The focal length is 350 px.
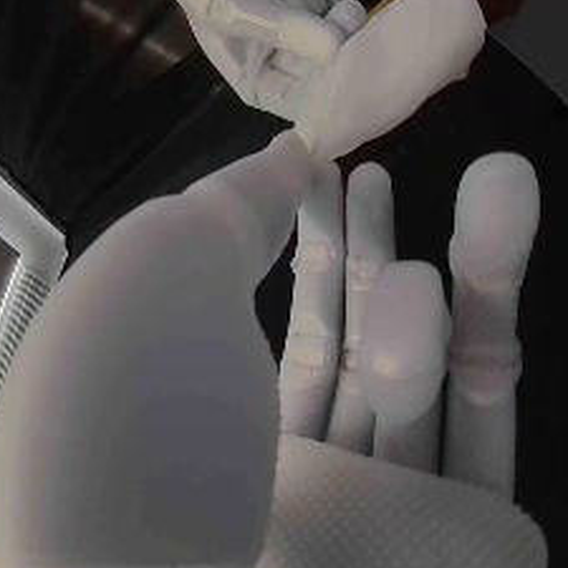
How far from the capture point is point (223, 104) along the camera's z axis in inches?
44.37

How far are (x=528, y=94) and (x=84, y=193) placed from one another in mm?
1615

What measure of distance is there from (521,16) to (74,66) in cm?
131.9

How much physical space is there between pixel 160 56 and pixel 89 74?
27.7cm

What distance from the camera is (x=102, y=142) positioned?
1.250m

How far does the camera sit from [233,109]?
1081 millimetres

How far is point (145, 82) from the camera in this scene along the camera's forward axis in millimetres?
1124

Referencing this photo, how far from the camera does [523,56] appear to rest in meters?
0.272

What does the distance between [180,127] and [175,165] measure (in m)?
0.157

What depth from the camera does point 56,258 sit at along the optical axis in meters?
1.417

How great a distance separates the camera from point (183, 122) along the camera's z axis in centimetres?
123.5

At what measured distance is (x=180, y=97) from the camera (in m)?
1.182

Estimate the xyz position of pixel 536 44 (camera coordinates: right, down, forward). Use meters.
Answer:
(0.240, -0.176, 0.245)

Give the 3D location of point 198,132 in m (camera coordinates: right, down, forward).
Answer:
(-0.303, -0.437, 1.162)

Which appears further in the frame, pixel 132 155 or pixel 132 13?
pixel 132 155

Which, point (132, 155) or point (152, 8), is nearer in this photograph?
point (152, 8)

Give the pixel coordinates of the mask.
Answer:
(400,59)
